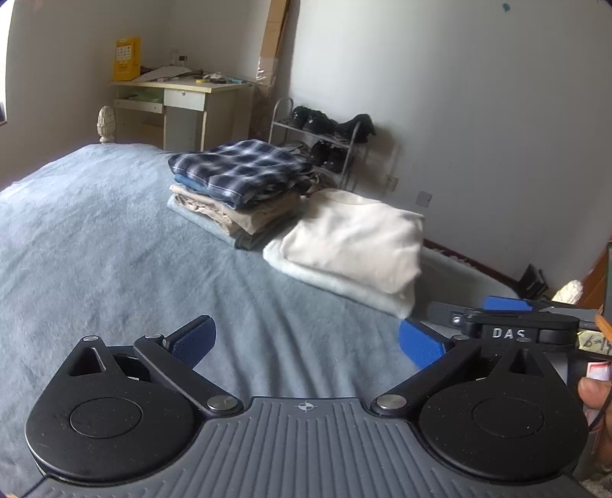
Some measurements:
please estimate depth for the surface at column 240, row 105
Approximately 1401mm.
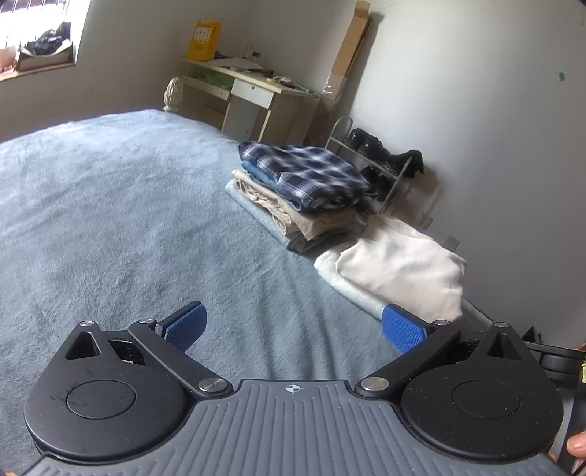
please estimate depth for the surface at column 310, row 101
Approximately 1411mm.
